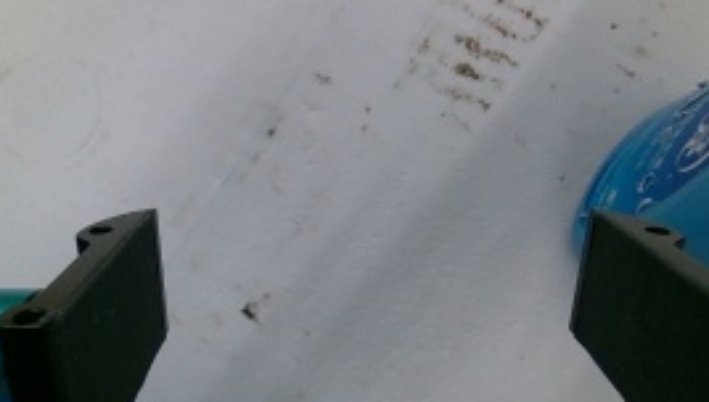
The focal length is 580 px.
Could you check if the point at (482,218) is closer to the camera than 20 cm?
No.
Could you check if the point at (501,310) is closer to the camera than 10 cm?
No.
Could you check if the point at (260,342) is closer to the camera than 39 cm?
Yes.
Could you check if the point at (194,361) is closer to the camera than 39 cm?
Yes.
